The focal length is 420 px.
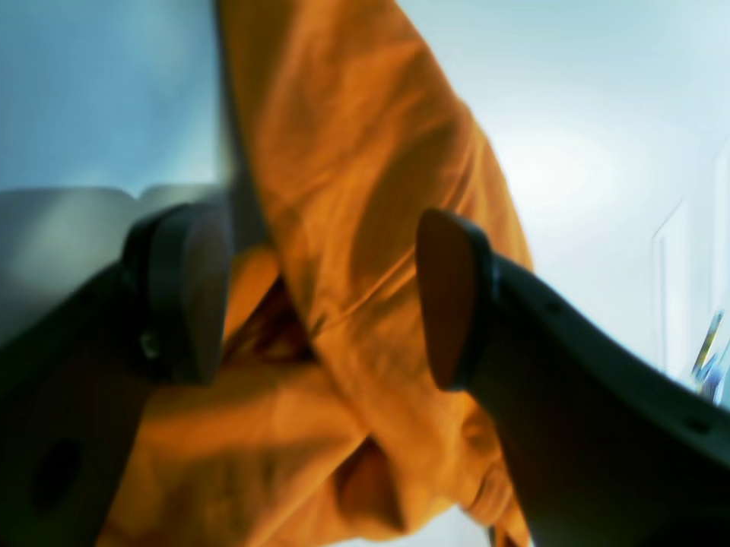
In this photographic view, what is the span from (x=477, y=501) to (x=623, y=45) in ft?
1.103

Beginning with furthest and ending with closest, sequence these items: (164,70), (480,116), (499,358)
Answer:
1. (480,116)
2. (164,70)
3. (499,358)

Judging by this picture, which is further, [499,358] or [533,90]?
[533,90]

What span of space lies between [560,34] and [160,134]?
0.250 m

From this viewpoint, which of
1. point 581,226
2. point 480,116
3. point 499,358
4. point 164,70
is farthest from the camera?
point 581,226

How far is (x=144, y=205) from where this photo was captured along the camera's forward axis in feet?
0.381

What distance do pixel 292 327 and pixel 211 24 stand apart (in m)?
0.099

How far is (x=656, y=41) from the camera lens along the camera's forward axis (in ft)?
1.211

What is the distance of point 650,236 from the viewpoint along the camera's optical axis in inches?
16.94

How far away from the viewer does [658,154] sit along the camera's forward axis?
0.412 m

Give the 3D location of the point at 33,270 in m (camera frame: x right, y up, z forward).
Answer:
(-0.087, 0.001, 0.100)

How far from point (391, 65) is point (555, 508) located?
0.434 ft

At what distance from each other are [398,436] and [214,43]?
139mm

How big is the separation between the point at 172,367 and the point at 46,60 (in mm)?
84

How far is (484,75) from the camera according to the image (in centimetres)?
21.8

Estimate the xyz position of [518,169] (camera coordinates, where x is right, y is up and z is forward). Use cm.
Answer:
(8.8, 6.0, 25.3)

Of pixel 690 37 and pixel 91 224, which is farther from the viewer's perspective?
pixel 690 37

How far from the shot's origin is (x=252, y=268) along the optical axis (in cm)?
13.4

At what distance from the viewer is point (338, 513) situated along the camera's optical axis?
17.6cm

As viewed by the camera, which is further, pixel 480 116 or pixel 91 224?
pixel 480 116

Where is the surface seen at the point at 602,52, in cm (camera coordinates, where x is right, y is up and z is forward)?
(16.1, 15.1, 30.4)

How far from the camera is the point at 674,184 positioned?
1.498 feet

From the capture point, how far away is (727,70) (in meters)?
0.531
